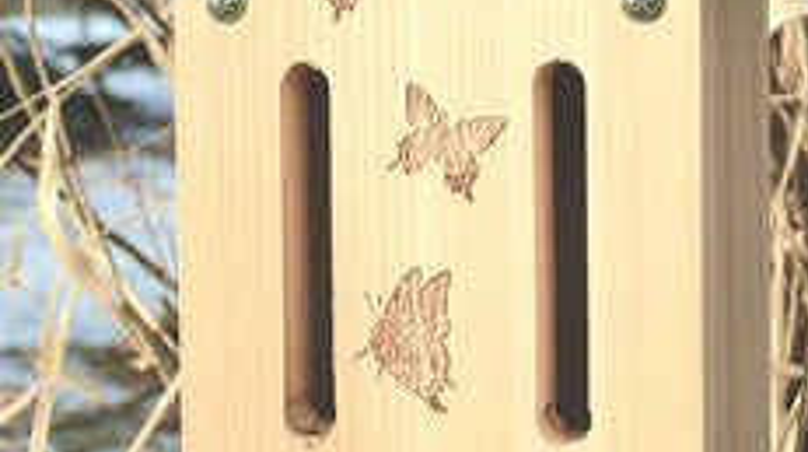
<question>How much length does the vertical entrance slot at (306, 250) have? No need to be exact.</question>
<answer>About 9cm, I think.</answer>
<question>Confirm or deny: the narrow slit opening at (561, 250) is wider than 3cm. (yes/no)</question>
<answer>no</answer>
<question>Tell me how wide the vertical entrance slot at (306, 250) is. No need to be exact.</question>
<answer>Around 1cm, I'd say.</answer>
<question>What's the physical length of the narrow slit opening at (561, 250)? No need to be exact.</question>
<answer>Probably 10cm.</answer>
